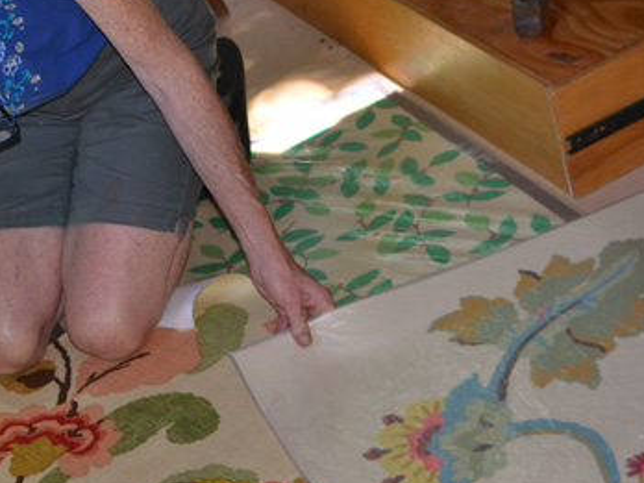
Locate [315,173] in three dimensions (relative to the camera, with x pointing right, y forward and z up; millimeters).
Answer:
(-12, 2454, 123)

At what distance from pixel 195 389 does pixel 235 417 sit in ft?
0.34

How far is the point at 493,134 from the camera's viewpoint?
7.88ft

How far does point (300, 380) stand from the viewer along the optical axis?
77.4 inches

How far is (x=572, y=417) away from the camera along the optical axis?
181 centimetres

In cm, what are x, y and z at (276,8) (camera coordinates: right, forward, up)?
(-10, 304, 52)

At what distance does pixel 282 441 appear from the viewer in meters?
1.89

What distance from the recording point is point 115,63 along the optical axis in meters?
2.14

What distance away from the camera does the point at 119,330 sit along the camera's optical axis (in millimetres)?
2078

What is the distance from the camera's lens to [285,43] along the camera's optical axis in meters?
2.88

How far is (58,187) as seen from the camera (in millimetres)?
2159

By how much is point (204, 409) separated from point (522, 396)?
0.45 metres

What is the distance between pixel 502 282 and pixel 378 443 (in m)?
0.36

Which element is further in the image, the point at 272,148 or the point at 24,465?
the point at 272,148

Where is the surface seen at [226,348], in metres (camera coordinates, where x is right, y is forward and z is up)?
(-0.15, 2.09, -0.16)

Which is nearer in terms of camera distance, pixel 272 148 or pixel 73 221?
pixel 73 221

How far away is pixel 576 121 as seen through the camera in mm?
2174

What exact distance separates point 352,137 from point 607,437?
92cm

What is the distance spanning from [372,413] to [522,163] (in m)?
0.64

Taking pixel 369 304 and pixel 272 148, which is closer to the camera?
pixel 369 304

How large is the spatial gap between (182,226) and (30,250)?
0.80 feet
